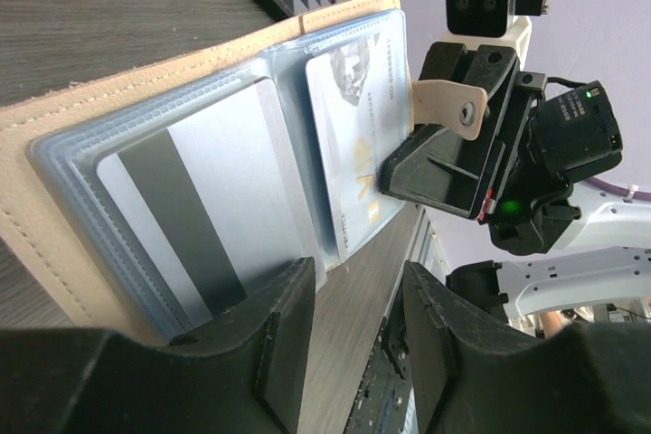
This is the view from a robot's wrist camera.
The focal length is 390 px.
> How distant is the open card holder at (27, 173) from the gripper fingertips? I need it in mm. No need to be exact. Just the number.
100
> Looking at the image, how far left or right of the fingertips is the pocketed credit cards at (193, 181)? I need it in mm. No need to be exact. Just the number. Positive means right.
-42
